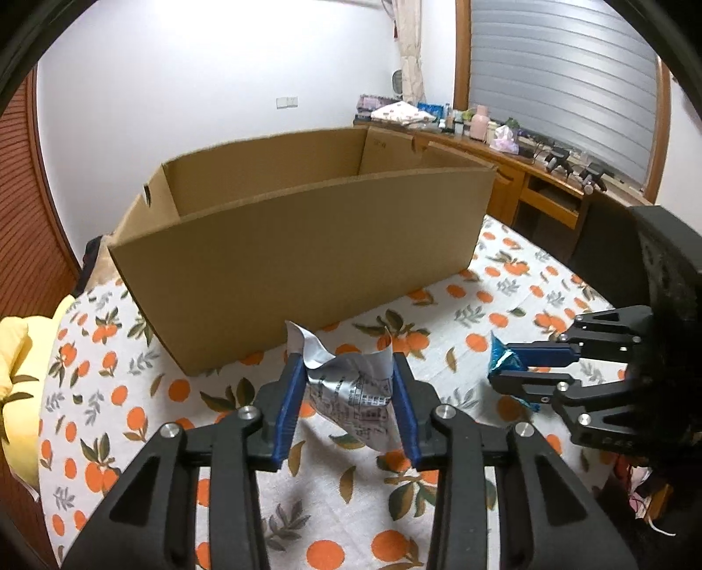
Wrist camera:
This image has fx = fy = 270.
How far does the camera sit from the spot at pixel 120,351?
A) 0.186 m B) 0.276 m
A
Along the viewing direction, how far away is the spot at pixel 143,379?
A) 0.056 m B) 0.032 m C) 0.169 m D) 0.097 m
C
Which is nearer in depth, the spot at pixel 492,483 or the spot at pixel 483,334?
A) the spot at pixel 492,483 B) the spot at pixel 483,334
A
Can you see whether the spot at pixel 517,341 or the spot at pixel 381,85 is farther from the camera?
A) the spot at pixel 381,85 B) the spot at pixel 517,341
A
For this image, determine the depth of the spot at pixel 186,181.
A) 0.276 m B) 0.593 m C) 2.745 m D) 1.276 m
A
